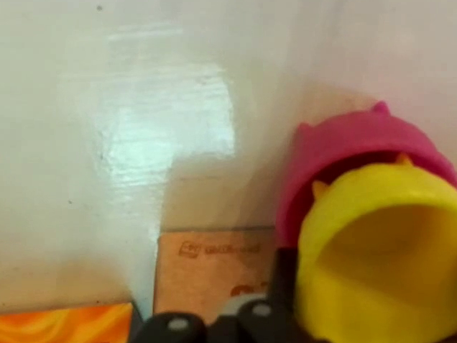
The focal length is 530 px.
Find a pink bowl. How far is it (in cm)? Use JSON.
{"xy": [361, 134], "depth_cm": 15.8}
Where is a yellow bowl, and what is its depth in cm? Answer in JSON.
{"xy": [394, 262], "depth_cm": 17.5}
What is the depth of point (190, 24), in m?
0.15
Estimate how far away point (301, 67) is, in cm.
16.7
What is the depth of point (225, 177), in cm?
19.4
